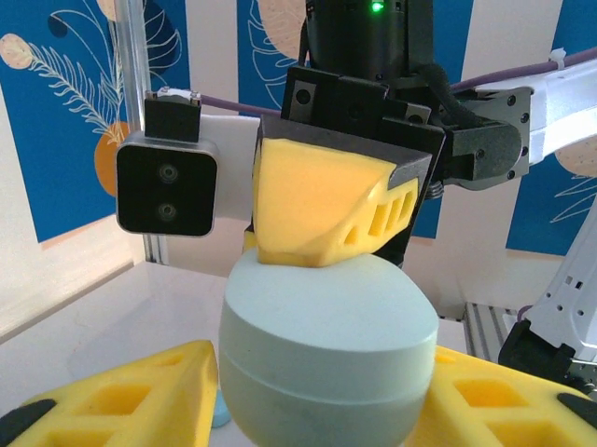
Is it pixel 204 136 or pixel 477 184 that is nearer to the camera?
pixel 204 136

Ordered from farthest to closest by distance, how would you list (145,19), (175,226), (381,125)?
1. (145,19)
2. (175,226)
3. (381,125)

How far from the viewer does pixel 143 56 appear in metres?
0.770

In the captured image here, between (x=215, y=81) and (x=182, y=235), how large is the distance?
665 mm

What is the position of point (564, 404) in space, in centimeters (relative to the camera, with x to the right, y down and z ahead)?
(4.5, 3.1, 6.1)

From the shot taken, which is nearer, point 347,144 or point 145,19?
point 347,144

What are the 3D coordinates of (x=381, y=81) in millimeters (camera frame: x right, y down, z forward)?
(45, -77, 198)

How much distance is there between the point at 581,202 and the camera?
0.615 m

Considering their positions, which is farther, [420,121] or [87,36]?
[87,36]

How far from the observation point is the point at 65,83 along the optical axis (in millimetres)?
648

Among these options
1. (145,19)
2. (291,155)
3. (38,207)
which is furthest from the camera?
(145,19)

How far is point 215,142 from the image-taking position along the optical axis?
0.169 metres

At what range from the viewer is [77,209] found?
0.707m

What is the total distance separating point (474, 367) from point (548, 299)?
0.384m

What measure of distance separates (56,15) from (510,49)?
0.755 metres

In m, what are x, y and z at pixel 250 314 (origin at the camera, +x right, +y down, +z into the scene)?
(-0.008, 0.016, 0.063)

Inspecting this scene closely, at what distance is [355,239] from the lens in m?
0.085

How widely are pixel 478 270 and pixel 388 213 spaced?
0.698m

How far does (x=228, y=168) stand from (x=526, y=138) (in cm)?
19.6

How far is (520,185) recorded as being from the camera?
637mm

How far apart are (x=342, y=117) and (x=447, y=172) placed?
105 millimetres

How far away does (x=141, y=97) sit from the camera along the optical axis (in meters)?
0.788

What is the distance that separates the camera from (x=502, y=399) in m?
0.068
